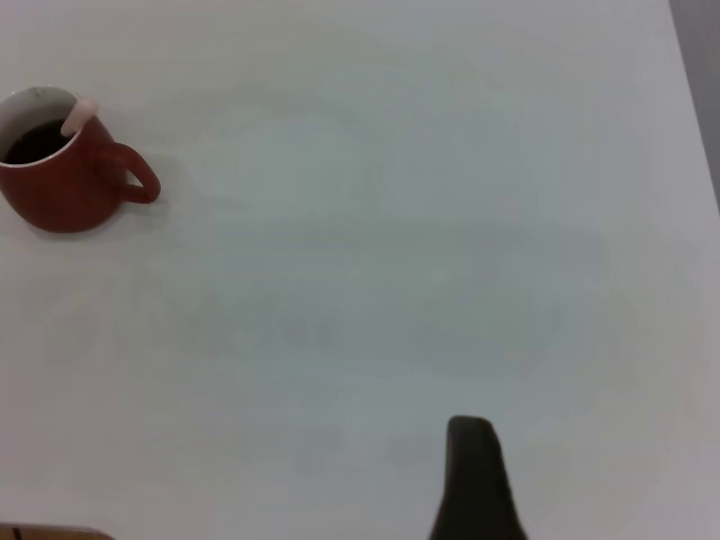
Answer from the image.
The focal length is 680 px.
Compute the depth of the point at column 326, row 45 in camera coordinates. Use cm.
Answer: About 69.3 cm
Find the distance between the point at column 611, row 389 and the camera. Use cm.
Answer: About 51.4 cm
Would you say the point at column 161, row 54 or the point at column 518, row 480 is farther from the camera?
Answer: The point at column 161, row 54
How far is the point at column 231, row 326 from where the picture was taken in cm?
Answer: About 54.0 cm
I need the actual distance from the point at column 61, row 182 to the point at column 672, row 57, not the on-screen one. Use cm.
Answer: About 57.8 cm
